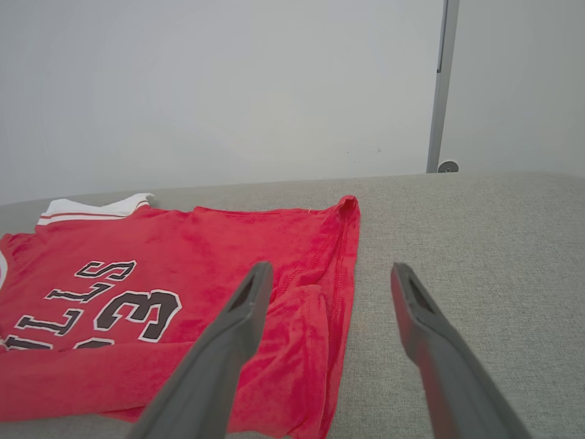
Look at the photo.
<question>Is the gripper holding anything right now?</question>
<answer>No, there is nothing between its two fingers.</answer>
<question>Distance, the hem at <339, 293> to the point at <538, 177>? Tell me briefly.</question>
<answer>About 302mm apart.</answer>
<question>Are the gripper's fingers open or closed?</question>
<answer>They are open, with a clear gap between them.</answer>
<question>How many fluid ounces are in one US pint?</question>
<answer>There are 16 US fluid ounces in one US pint.</answer>
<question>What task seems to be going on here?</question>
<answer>It looks like a piece of clothing is being handled, perhaps to fold it or spread it out.</answer>
